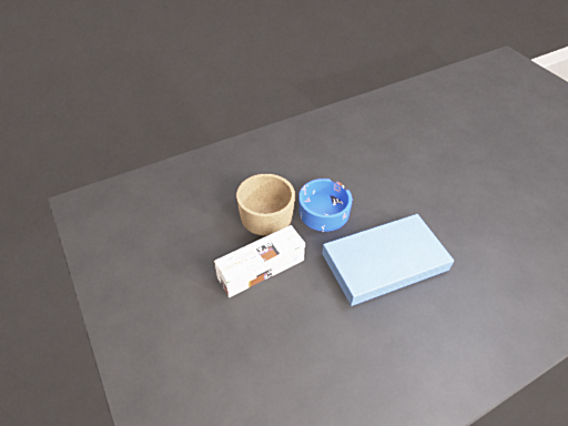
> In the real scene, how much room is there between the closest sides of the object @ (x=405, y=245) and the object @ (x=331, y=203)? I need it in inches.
1.2
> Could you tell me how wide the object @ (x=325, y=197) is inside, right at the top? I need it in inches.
2.6
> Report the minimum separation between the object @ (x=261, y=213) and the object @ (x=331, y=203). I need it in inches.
0.3
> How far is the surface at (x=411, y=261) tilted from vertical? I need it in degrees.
90
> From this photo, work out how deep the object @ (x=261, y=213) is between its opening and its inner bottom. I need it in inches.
1.6
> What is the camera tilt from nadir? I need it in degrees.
41
